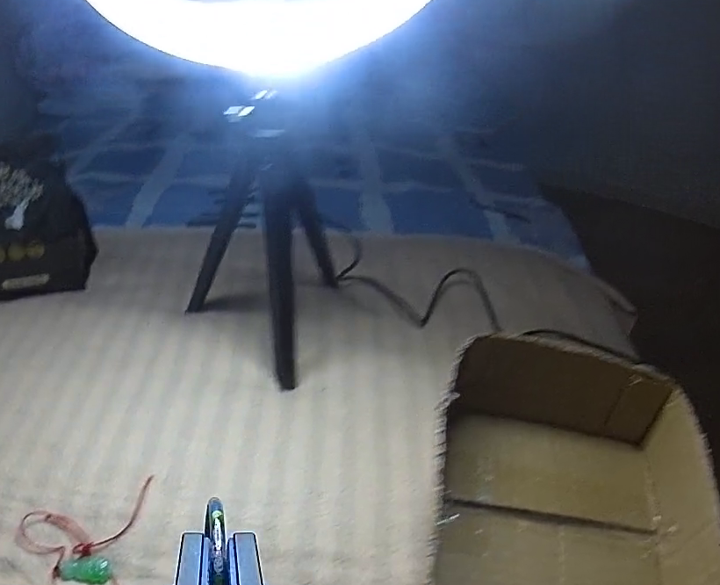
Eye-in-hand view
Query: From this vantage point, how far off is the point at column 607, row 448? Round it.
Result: 14 inches
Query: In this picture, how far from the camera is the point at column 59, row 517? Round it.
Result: 10 inches
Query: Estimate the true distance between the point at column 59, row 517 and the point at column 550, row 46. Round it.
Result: 64 inches
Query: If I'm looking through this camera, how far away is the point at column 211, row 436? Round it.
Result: 13 inches
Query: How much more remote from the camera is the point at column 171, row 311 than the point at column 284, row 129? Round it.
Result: 4 inches
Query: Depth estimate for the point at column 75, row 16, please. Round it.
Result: 35 inches
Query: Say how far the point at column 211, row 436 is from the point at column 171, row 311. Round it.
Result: 6 inches
